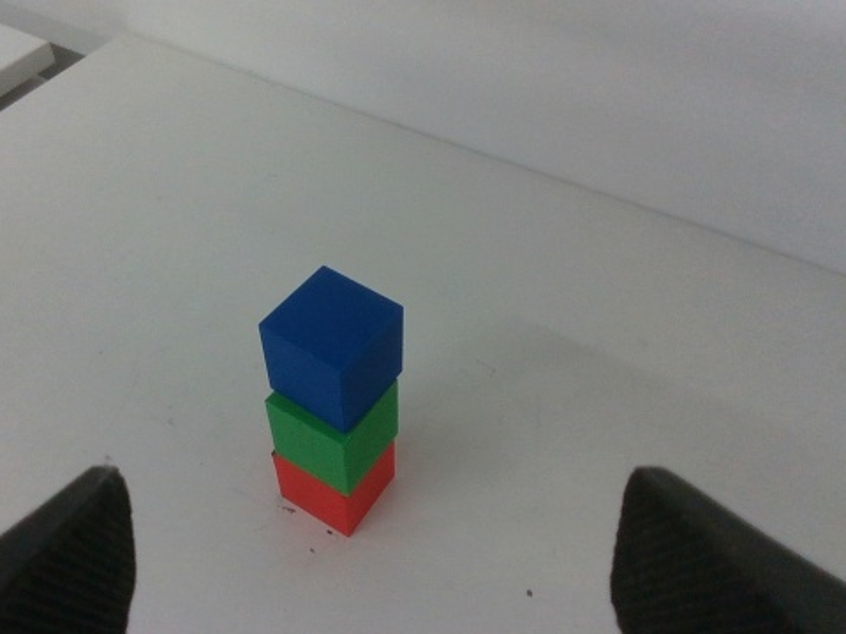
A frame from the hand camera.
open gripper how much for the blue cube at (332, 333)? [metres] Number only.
0.069
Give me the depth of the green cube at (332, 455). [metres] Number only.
0.401
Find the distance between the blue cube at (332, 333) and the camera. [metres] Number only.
0.365
